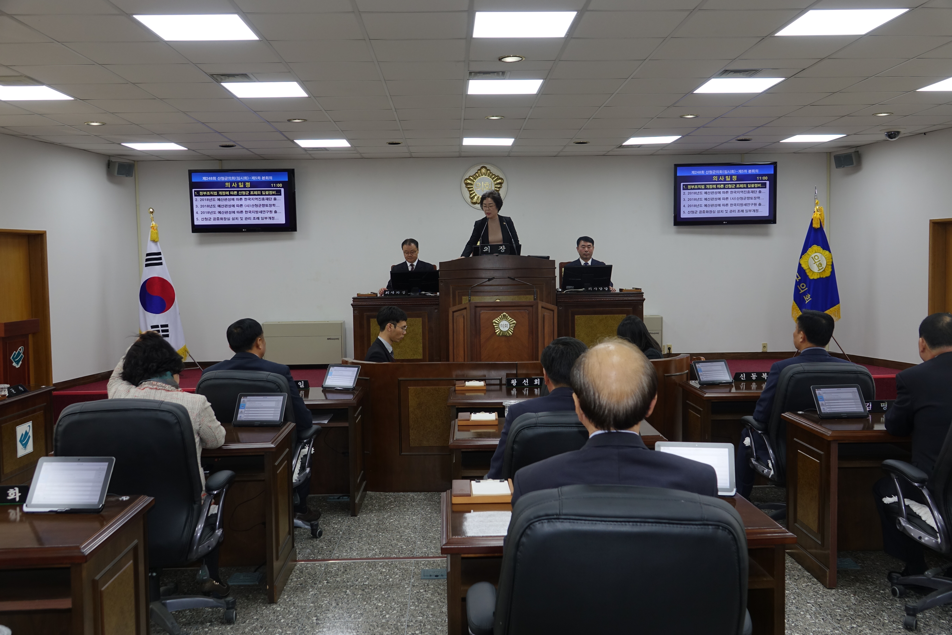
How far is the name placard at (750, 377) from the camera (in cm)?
585.3
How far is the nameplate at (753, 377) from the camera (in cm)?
585.3
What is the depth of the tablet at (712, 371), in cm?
576.7
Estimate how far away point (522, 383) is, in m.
5.680
